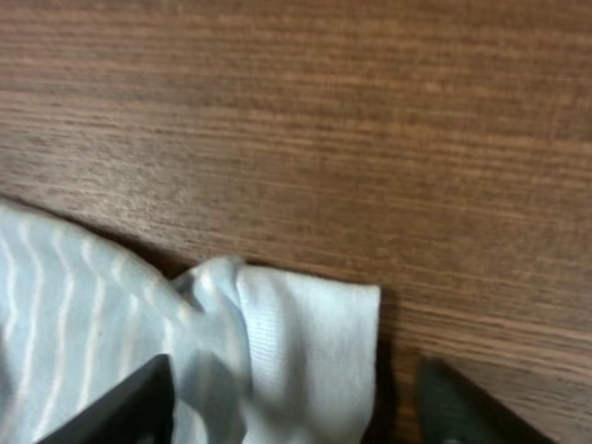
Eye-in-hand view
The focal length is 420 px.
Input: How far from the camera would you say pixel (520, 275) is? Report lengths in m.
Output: 0.098 m
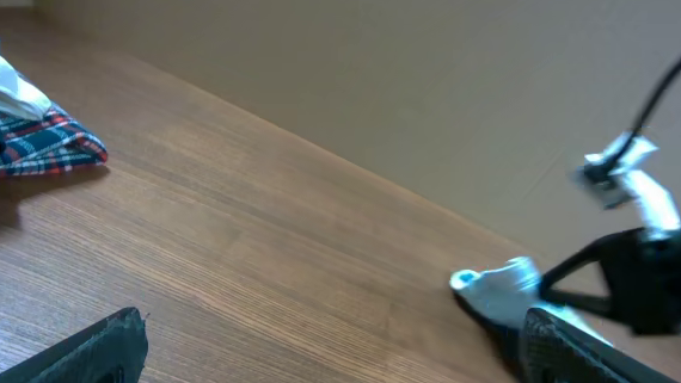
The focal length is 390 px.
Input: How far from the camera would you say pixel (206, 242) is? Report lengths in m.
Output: 0.344 m
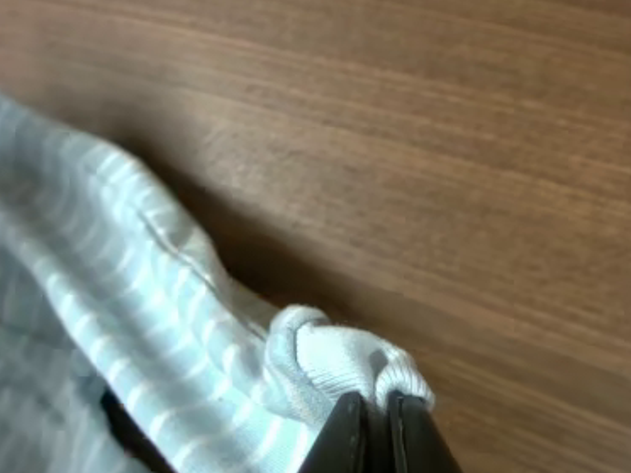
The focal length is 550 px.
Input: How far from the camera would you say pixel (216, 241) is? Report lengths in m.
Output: 0.217 m
